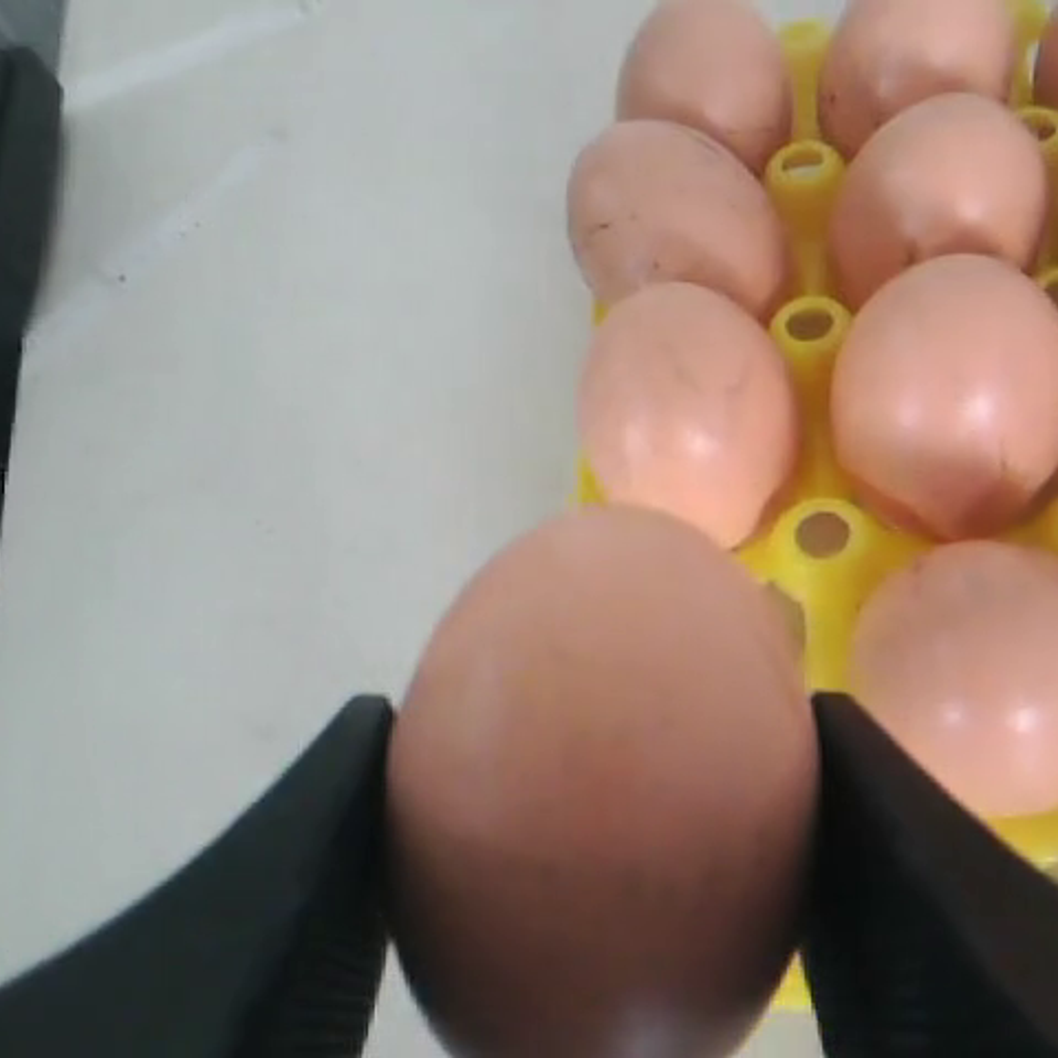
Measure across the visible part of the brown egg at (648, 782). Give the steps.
Real size ≈ 3.9 cm
Edge pixels: (389, 782), (818, 782)
Apparent size = 818 − 389 = 429 px
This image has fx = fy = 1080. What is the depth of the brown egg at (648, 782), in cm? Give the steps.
Distance from the camera = focal length × real size ÷ apparent size = 1080 × 3.9 ÷ 429 = 9.8 cm
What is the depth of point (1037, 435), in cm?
18.0
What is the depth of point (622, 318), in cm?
20.5
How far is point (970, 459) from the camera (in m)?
0.182
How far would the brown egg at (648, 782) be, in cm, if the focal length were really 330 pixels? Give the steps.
Distance from the camera = focal length × real size ÷ apparent size = 330 × 3.9 ÷ 429 = 3.0 cm
